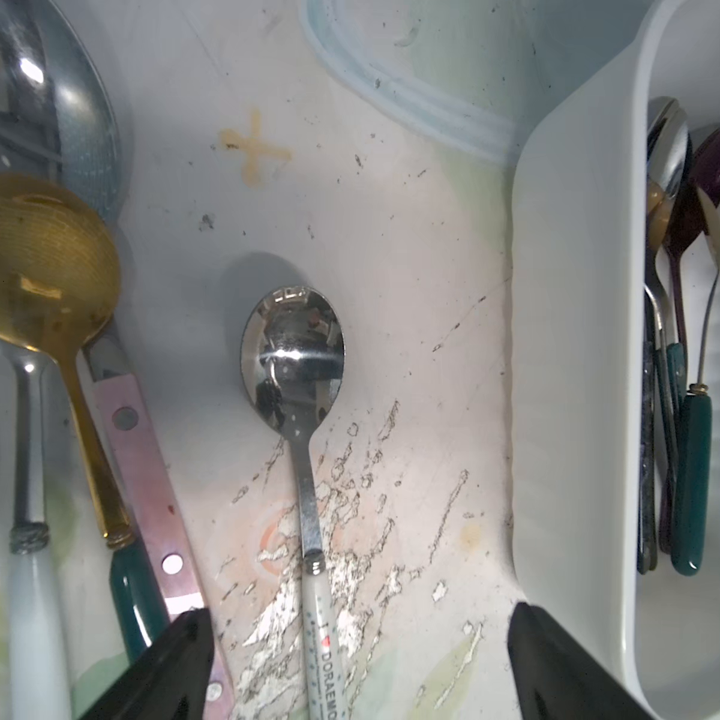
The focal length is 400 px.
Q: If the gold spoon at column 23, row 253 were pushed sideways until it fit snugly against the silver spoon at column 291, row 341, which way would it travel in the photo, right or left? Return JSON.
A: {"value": "right"}
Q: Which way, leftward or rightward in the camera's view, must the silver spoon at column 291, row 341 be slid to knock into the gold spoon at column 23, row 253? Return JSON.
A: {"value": "leftward"}
